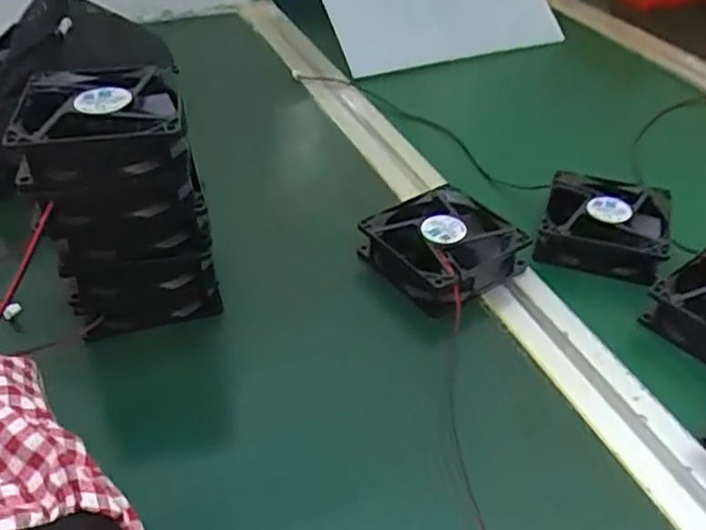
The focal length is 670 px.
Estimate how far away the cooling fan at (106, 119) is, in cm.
35.0
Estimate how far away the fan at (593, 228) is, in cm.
45.1
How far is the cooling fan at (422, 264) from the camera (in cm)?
42.7
